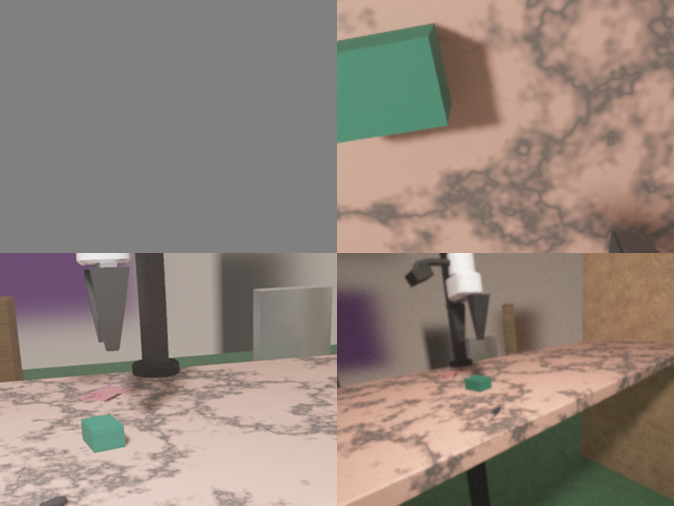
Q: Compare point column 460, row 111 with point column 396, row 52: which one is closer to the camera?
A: point column 396, row 52
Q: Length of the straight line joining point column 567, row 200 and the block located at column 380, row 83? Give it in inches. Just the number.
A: 4.4
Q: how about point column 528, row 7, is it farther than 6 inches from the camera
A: Yes.
